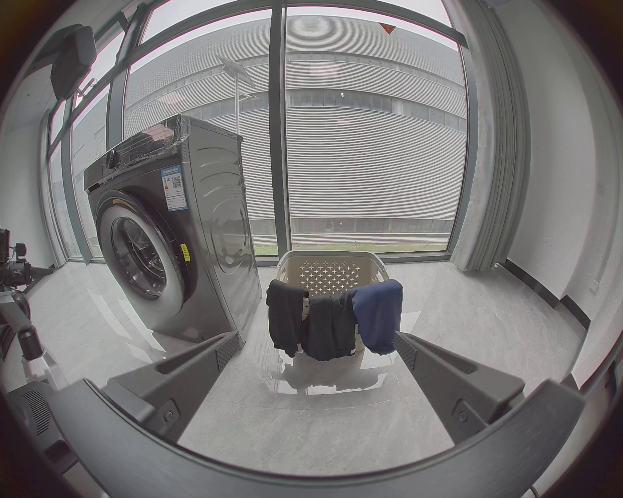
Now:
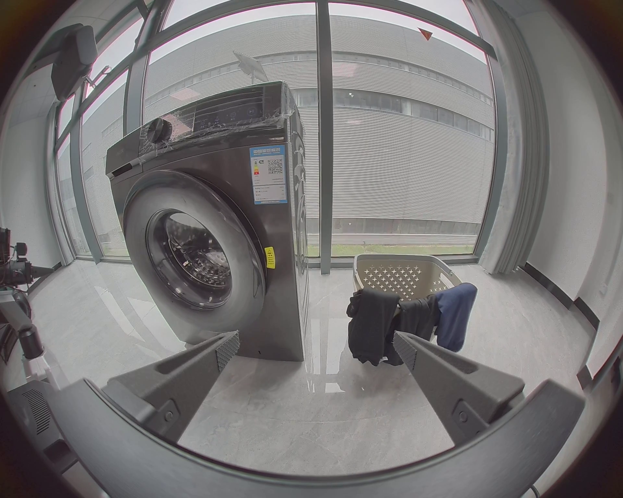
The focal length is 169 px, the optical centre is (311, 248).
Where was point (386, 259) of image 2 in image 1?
[321, 256]
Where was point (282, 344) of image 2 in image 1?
[217, 331]
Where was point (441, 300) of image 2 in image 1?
[354, 297]
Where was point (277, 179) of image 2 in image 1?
[179, 191]
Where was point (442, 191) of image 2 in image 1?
[405, 187]
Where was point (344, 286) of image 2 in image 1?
hidden
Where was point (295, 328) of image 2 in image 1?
[221, 315]
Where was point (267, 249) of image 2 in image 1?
[181, 245]
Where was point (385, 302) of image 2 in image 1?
[288, 295]
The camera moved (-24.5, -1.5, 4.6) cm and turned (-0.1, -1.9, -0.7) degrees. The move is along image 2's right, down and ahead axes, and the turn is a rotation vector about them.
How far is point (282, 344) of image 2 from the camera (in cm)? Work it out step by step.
In image 1: (217, 331)
Lens distortion: too large to triangulate
Depth by eye ≈ 51.9 cm
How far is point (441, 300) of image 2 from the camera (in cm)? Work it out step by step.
In image 1: (354, 297)
Lens distortion: too large to triangulate
Depth by eye ≈ 41.1 cm
